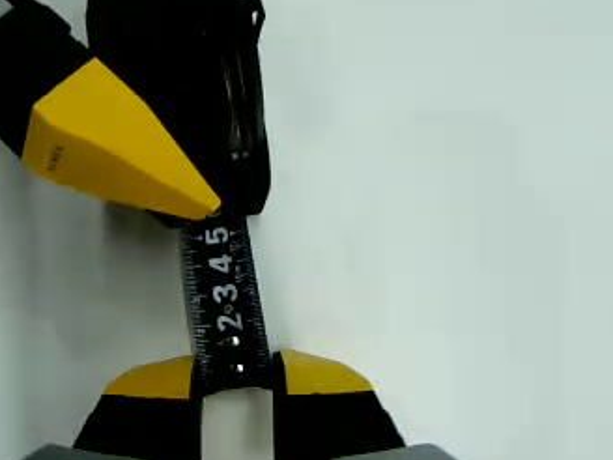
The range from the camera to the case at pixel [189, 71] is 8.8 cm.
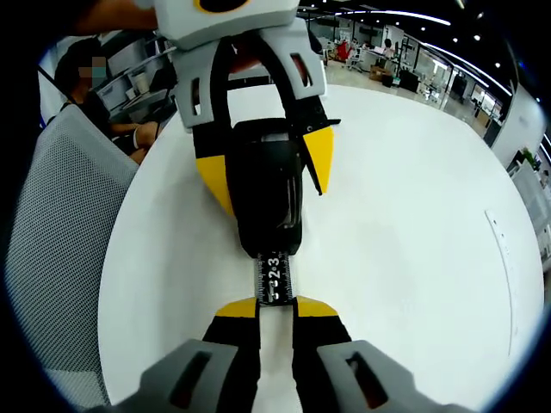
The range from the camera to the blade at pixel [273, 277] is 11.9 cm.
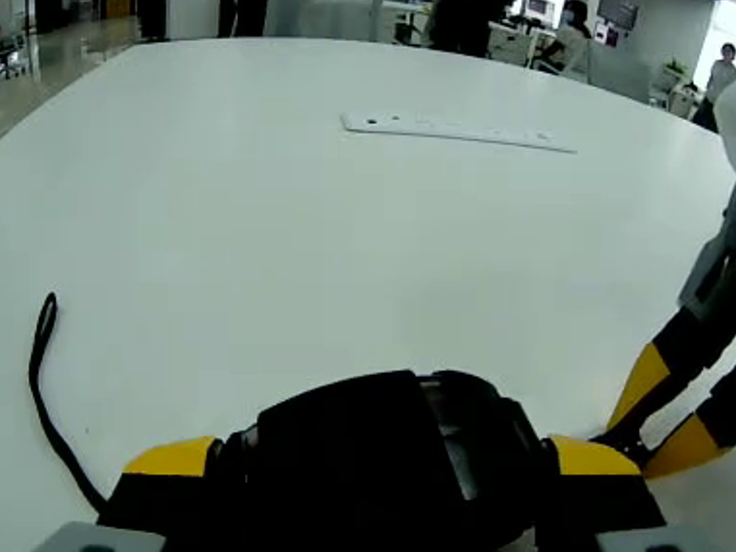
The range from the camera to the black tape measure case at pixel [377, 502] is 6.4 cm.
